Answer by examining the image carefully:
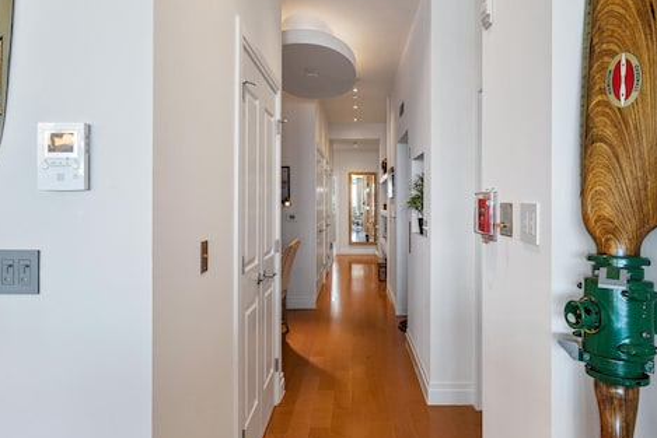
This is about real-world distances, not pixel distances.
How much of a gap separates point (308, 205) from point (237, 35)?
3.91m

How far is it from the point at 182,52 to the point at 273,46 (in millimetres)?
1566

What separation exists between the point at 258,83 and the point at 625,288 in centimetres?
205

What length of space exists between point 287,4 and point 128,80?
288cm

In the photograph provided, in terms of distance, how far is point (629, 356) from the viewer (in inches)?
32.9

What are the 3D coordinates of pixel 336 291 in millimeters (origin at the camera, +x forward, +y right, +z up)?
(6788, 155, -1185)

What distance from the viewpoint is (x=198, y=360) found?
4.84 feet

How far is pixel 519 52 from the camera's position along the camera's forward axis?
135 centimetres

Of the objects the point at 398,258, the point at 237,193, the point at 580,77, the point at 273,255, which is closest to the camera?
the point at 580,77

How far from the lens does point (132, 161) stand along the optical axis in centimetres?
113

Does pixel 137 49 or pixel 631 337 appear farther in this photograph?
pixel 137 49

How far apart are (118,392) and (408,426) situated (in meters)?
2.00

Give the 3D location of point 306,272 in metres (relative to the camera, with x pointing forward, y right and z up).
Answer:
(5.68, -0.29, -0.72)

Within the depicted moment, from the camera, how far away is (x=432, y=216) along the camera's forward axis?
2961 millimetres

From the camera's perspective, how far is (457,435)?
8.19 ft

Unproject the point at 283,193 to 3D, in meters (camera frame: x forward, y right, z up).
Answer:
(5.68, -0.59, 0.34)

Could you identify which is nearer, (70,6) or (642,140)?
(642,140)

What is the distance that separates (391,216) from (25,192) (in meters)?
5.21

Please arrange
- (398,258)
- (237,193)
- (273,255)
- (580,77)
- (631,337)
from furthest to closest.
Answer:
(398,258), (273,255), (237,193), (580,77), (631,337)

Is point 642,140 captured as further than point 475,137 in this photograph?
No

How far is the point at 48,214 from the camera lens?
1.17 m

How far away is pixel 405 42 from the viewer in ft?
14.3

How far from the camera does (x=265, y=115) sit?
8.43ft
